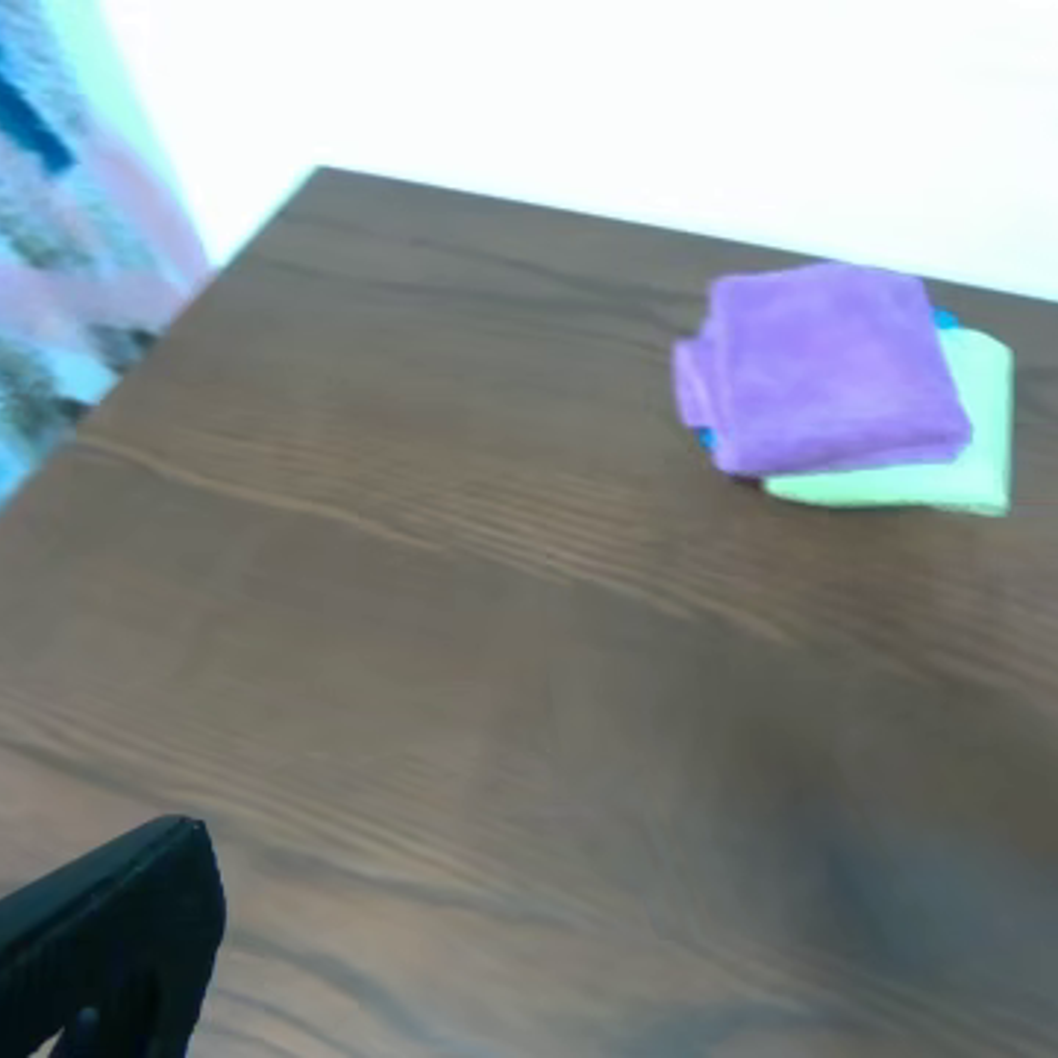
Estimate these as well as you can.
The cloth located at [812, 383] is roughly 15.5 centimetres across.
